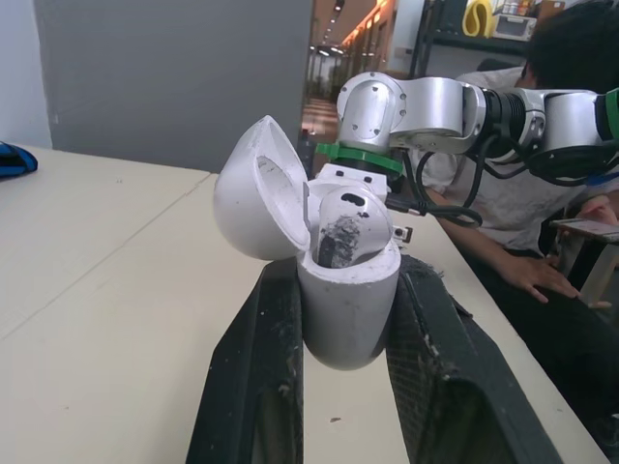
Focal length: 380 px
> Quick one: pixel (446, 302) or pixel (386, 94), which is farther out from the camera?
My answer is pixel (386, 94).
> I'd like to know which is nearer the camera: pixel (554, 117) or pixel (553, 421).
That would be pixel (553, 421).
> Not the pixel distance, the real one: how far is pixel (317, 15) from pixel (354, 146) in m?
They're about 0.622m apart.
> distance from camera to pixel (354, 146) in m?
Looks like 0.323m.
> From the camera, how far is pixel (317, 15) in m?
The depth is 0.808m.
